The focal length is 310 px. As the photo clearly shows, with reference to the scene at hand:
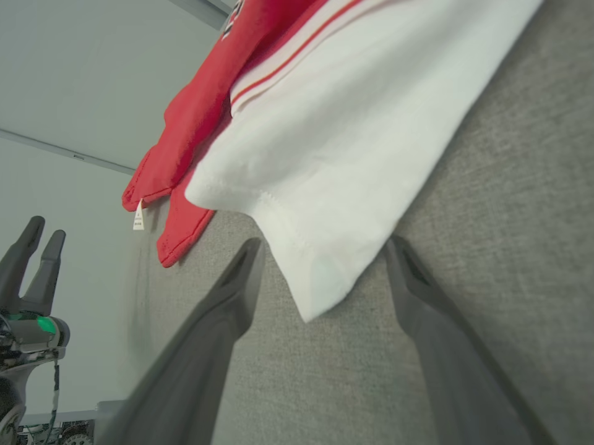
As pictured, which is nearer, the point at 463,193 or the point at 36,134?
the point at 463,193

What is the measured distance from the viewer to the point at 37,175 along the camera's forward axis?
1.130 metres

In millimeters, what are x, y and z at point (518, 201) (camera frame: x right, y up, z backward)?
(48, 4, -62)

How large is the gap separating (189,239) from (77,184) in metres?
1.251

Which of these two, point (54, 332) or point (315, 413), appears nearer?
point (315, 413)

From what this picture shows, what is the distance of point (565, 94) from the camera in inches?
2.30

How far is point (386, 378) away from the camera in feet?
0.275

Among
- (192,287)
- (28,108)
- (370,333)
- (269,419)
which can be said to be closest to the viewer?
(370,333)

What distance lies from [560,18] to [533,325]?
6.7 centimetres

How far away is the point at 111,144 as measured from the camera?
45.55 inches

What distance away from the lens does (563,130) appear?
0.190 ft

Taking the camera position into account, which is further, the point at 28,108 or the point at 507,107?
the point at 28,108

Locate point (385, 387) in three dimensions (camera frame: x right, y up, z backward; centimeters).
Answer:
(2.5, -4.7, -8.4)

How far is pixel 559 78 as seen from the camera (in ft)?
0.196

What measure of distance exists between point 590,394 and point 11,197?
1484 millimetres

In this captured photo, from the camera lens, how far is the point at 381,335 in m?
0.086

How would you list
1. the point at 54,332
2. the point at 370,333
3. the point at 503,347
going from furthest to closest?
1. the point at 54,332
2. the point at 370,333
3. the point at 503,347

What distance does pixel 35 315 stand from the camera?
251mm

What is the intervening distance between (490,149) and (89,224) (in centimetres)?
138.0

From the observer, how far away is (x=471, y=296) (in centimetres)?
6.8

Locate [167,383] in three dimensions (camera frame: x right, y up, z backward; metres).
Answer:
(-0.025, -0.031, -0.060)
